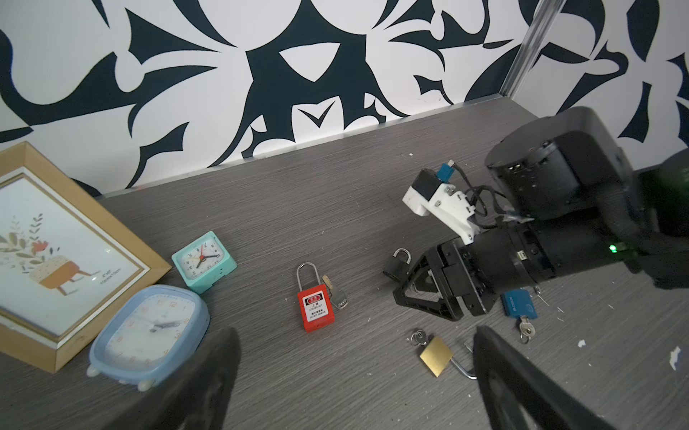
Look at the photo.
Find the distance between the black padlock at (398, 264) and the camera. 0.360 m.
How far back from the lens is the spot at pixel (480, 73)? 0.670 m.
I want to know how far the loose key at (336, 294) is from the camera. 0.341 m.
